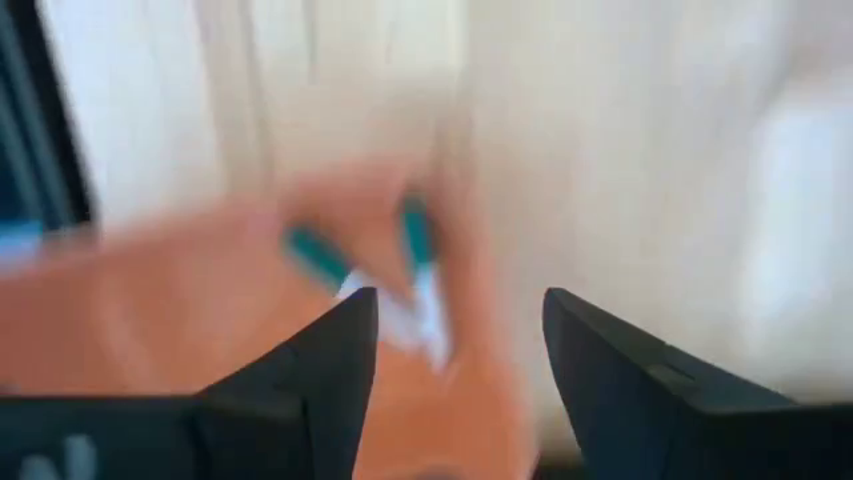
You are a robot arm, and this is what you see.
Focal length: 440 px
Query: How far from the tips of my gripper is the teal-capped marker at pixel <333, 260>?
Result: 120mm.
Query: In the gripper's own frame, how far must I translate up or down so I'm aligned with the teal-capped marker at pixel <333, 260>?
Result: Down: 30mm.
